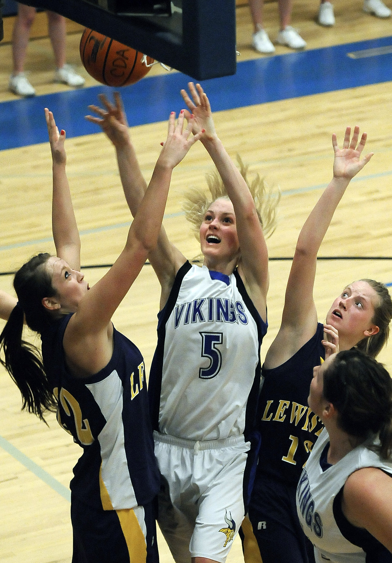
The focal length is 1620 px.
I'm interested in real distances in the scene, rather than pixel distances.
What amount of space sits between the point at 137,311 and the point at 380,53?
10.1 m

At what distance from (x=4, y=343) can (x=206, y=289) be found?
30.8 inches

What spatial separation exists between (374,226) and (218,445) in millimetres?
7306

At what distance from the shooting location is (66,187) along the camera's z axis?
651 cm

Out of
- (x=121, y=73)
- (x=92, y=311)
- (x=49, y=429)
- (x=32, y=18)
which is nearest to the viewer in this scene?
(x=92, y=311)

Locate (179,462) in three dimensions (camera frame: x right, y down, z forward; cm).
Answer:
(-6, 65, 586)

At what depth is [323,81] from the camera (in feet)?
61.8

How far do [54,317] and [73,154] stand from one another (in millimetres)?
10431

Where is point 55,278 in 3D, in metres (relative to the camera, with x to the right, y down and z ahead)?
(-0.49, -0.01, 5.62)

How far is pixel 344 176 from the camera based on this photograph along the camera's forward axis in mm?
5965

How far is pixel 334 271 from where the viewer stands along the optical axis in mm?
11812

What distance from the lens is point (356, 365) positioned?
4.78 meters

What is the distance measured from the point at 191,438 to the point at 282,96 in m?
12.7

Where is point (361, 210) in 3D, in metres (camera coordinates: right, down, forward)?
(1.37, -0.59, 13.49)

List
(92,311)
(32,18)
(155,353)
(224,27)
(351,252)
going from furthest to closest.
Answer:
(32,18) → (351,252) → (155,353) → (92,311) → (224,27)

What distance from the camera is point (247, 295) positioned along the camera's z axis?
6.09 metres

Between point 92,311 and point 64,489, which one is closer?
point 92,311

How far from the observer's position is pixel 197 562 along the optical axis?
548cm

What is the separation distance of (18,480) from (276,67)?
12.1 metres

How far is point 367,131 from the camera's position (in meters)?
16.2

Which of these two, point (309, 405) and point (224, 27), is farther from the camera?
point (309, 405)

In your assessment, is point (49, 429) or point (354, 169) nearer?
point (354, 169)

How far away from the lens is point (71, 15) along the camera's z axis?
545 cm
